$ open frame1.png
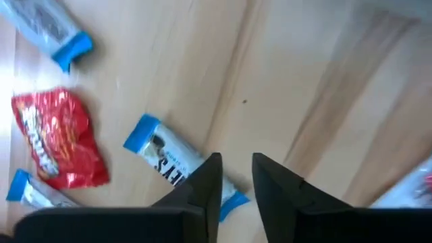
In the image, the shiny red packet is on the left.
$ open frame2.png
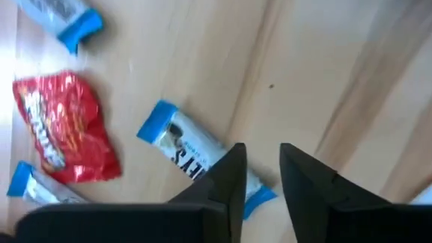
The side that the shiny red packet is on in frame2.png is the left.
